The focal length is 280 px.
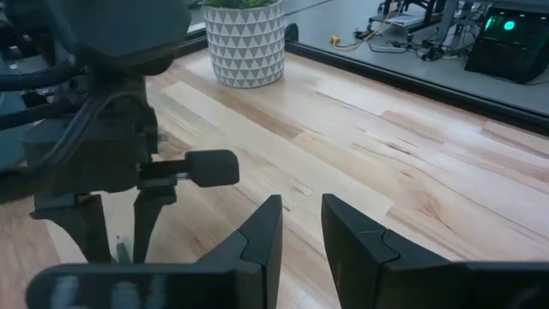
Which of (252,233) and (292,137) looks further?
(292,137)

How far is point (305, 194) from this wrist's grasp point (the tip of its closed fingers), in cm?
19.1

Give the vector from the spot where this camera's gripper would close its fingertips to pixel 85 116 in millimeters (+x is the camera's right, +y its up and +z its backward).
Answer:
(-106, 39, -30)

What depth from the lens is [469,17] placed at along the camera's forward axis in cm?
263.3

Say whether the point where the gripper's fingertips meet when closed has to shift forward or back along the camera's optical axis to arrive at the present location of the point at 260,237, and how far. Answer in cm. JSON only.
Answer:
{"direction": "back", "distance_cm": 3.9}

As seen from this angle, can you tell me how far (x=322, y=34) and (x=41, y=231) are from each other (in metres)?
3.463

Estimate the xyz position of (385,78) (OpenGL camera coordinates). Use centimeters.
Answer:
(18.8, 13.3, -47.8)

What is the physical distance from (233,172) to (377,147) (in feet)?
0.687

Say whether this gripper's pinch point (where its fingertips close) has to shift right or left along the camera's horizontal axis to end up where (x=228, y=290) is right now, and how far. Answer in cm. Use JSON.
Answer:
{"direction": "left", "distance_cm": 1.7}

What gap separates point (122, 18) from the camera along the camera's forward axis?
0.127 metres

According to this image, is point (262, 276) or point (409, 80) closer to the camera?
point (262, 276)

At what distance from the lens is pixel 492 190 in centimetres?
29.1

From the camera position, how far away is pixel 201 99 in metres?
0.463

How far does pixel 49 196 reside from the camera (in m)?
0.182

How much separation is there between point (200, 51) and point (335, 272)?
63.3cm

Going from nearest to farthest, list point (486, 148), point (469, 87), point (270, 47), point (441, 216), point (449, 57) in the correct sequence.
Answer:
point (441, 216)
point (486, 148)
point (270, 47)
point (469, 87)
point (449, 57)

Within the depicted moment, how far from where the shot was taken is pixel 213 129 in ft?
1.300

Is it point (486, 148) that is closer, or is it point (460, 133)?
point (486, 148)

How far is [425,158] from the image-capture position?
332 millimetres

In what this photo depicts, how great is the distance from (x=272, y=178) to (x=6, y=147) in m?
0.316

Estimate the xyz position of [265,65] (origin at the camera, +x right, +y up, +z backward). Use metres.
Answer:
(-0.017, 0.150, -0.462)

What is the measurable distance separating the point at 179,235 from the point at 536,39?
2.853 m

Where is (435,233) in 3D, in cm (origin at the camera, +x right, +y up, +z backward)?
(14.7, -7.1, -25.5)

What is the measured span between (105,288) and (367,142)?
1.162 ft

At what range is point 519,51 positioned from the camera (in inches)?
84.10

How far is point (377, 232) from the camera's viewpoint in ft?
0.238

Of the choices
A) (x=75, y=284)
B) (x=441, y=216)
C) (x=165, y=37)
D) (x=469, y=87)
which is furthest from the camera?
(x=469, y=87)
